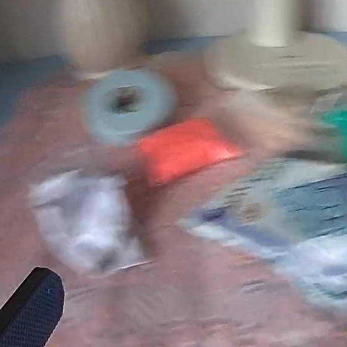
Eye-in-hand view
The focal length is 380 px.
Q: the depth at the pouch at (185, 149)?
[A] 14 cm [B] 25 cm
A: B
Q: What would the pouch at (185, 149) measure tip to tip?
[A] 3 cm [B] 12 cm [C] 2 cm [D] 6 cm
A: D
